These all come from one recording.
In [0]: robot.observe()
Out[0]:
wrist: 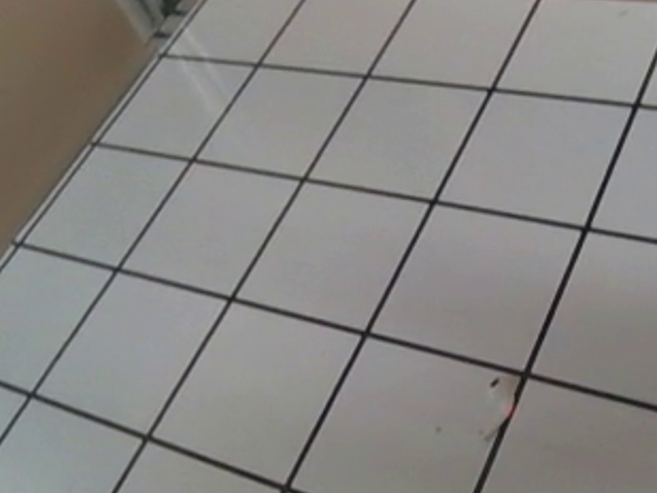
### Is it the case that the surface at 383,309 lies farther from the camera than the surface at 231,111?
no

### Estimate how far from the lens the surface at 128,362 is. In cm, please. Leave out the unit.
53.9

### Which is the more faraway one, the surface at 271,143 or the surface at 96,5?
surface at 96,5

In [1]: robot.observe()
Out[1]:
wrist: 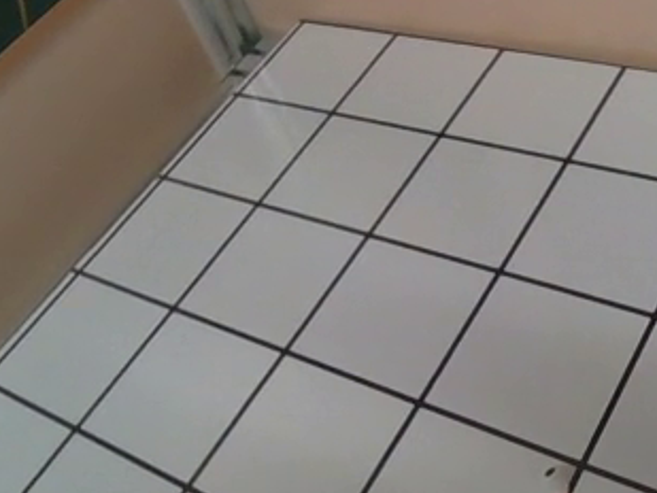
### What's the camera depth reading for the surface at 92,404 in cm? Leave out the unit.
55.0

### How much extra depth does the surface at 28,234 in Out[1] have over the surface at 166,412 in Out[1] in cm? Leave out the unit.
17.7

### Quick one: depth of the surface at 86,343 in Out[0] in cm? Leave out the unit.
56.2

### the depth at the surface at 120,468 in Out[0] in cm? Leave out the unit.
49.0

